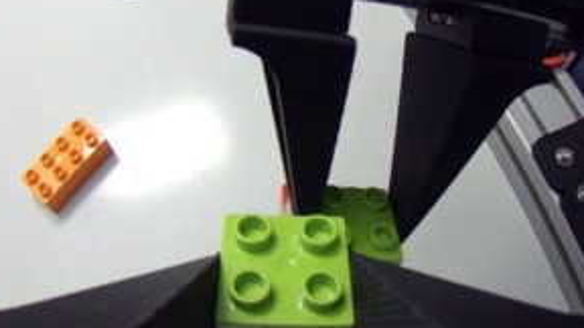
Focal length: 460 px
Q: ok so the lime brick @ x=284, y=264 and the orange brick @ x=63, y=165, which one is further away from the camera in this shot
A: the orange brick
Q: Distance of the lime brick @ x=284, y=264 relative to the spot at x=94, y=73, in inches?
A: 12 inches
Q: How far off is the spot at x=94, y=73 from whoever took this picture, in inches?
A: 13 inches
Q: Estimate the distance between the camera and the spot at x=108, y=264. In inches, please.
A: 11 inches
